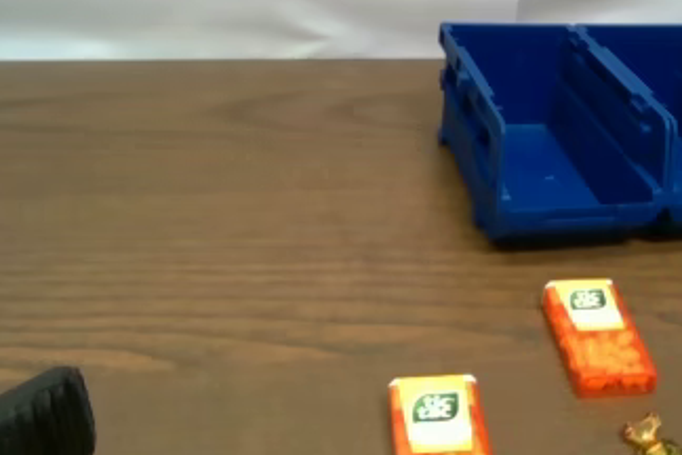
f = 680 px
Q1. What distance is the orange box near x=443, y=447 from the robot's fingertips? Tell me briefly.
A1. About 0.192 m from the orange box near x=443, y=447.

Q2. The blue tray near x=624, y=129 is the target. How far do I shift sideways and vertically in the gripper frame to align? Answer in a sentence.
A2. The in-plane displacement from the gripper axis to the blue tray near x=624, y=129 amounts to 0.111 m to the right and 0.091 m down.

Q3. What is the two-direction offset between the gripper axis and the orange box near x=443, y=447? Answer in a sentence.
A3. Go 0.007 m to the right and 0.148 m down.

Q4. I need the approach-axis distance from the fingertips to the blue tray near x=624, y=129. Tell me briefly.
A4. Looks like 0.313 m.

